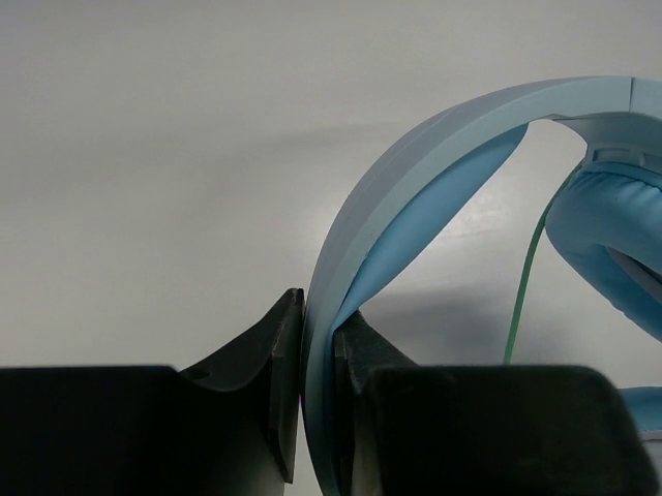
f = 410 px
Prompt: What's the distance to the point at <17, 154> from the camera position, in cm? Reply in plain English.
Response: The z-distance from the camera to the point at <17, 154> is 29.5 centimeters.

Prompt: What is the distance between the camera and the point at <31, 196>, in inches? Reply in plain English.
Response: The z-distance from the camera to the point at <31, 196> is 11.3 inches.

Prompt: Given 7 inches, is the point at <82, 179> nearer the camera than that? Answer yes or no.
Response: no

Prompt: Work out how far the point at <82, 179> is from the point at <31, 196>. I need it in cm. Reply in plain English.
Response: The vector from the point at <82, 179> to the point at <31, 196> has a length of 3.7 centimeters.

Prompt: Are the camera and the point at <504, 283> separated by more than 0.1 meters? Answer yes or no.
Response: yes

